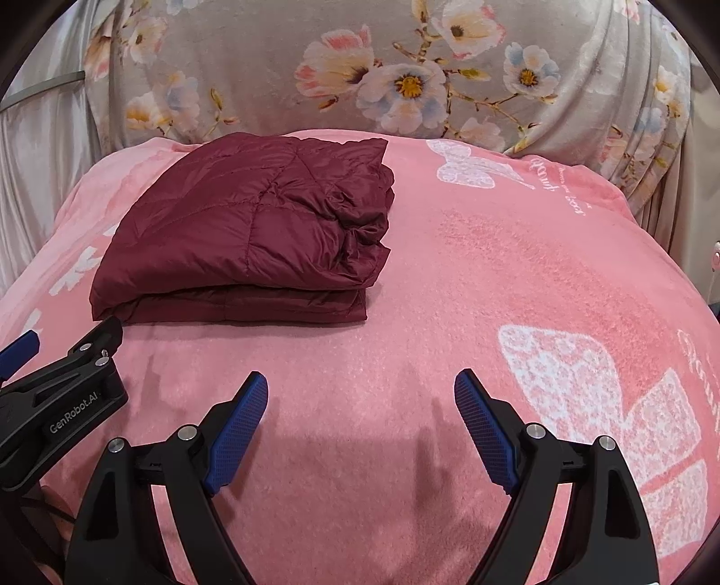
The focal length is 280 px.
Distance from camera: which is greater, pixel (454, 320) or pixel (201, 470)?
=> pixel (454, 320)
Compute the depth of pixel (583, 276) in camera coordinates. (Unit: inches)
=> about 9.4 inches
How far is pixel (239, 99) to pixel (201, 470), in inches?
=> about 29.4 inches
How far away from the viewer does pixel (239, 99) sit, in inches?
=> about 19.7 inches
From where the camera is, is pixel (412, 85) the more distant one compared to pixel (380, 445)? Answer yes or no.
=> yes
